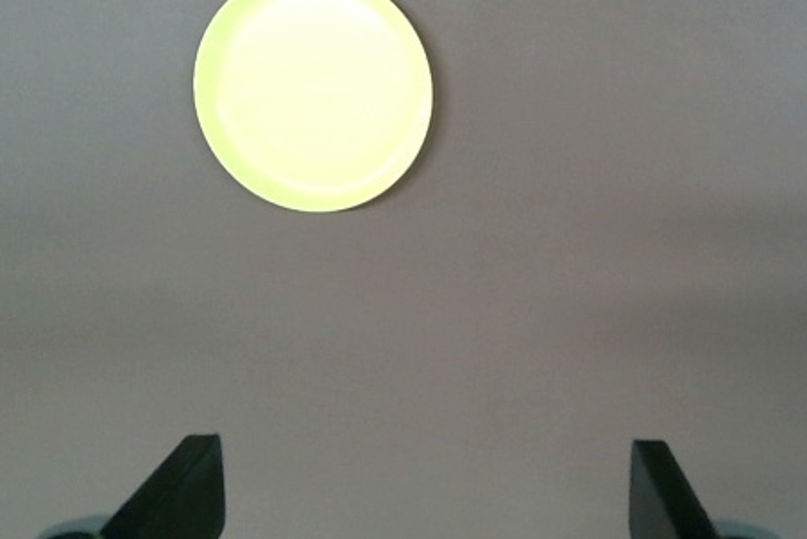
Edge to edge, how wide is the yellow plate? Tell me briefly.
The yellow plate is roughly 18.2 cm across.
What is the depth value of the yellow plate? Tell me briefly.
Along the camera's viewing axis, the yellow plate is 53.0 cm out.
